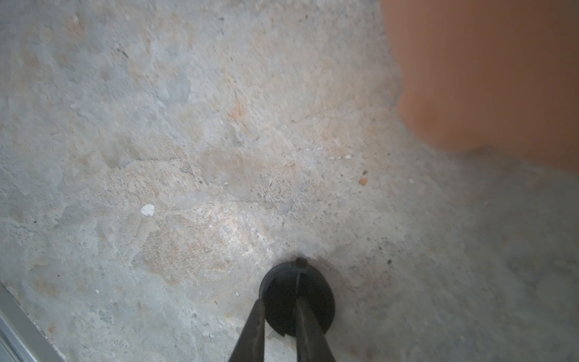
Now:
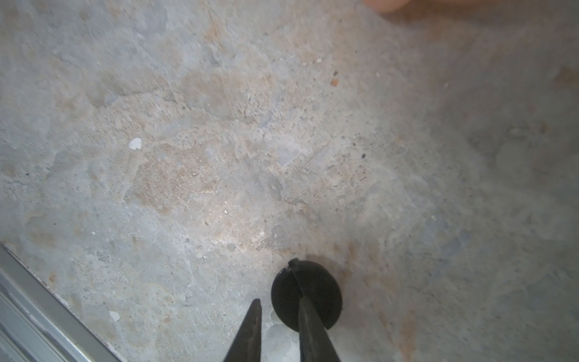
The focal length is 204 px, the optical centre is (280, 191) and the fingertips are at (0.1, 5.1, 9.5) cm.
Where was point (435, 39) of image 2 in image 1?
[476, 155]
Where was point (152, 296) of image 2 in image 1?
out of view
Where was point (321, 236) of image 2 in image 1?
[338, 336]
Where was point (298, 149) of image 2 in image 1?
[319, 243]
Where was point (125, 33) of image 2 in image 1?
[146, 98]
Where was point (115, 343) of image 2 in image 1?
out of view
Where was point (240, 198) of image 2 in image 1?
[253, 282]
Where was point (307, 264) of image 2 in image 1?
out of view
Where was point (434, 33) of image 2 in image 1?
[475, 149]
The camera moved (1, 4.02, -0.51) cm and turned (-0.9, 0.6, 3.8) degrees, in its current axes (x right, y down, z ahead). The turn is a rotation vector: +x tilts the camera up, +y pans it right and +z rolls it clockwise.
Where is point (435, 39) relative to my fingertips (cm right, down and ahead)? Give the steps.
In image 1: (476, 155)
Lens distortion: small
Without the rotation = (476, 155) rotated by (0.9, -0.6, -3.8) degrees = (470, 139)
Disparity in y = 139 − 39 = 100 px
Pixels from centre = 139 − 191 = -52 px
Depth = (focal length × move down − pixels from centre × move ahead) / disparity = (204 × 4.02 − (-52) × (-0.51)) / 100 = (820.08 − 26.52) / 100 = 793.56 / 100 = 7.9 cm
Right of the camera ≈ 6.1 cm
Down from the camera ≈ -5.5 cm
From the fingertips = (right, down, depth) − fingertips = (6.1, -5.5, 7.9) − (0.1, 5.1, 9.5) = (6.0, -10.6, -1.6) cm
Between the fingers? no
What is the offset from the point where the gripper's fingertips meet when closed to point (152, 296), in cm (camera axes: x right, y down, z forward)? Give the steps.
In image 1: out of view, so can't triangulate
Estimated depth ≈ 13.0 cm
Right of the camera ≈ -8.2 cm
Down from the camera ≈ 6.2 cm
From the fingertips = (right, down, depth) − fingertips = (-8.2, 6.2, 13.0) − (0.1, 5.1, 9.5) = (-8.3, 1.1, 3.5) cm
Between the fingers? no
